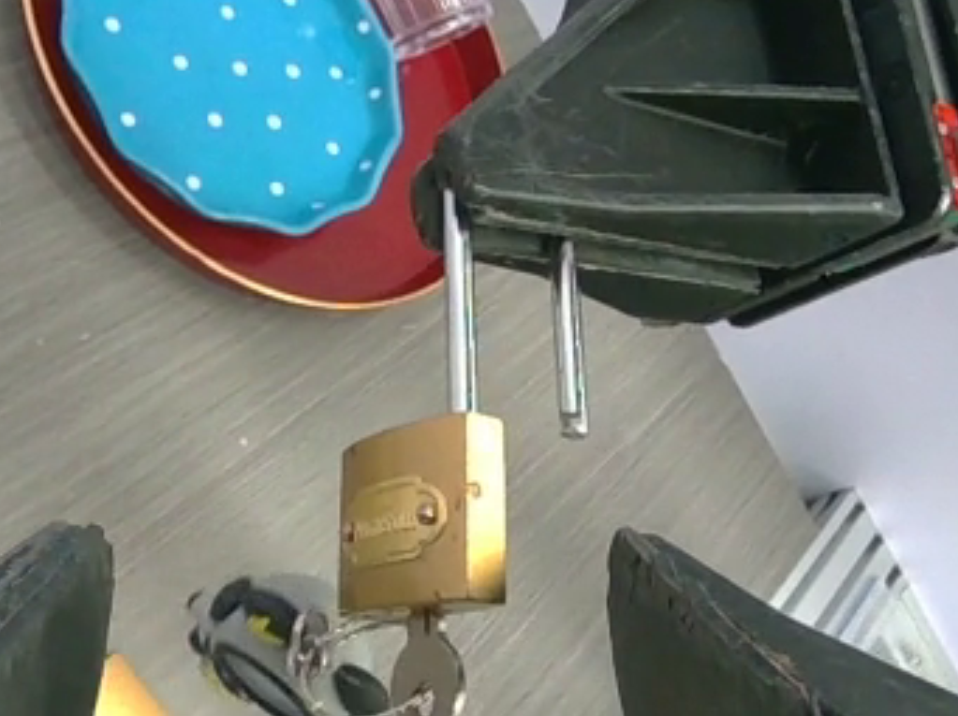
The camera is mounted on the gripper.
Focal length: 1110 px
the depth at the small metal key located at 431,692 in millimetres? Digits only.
154
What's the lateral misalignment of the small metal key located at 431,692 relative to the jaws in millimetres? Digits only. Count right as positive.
10
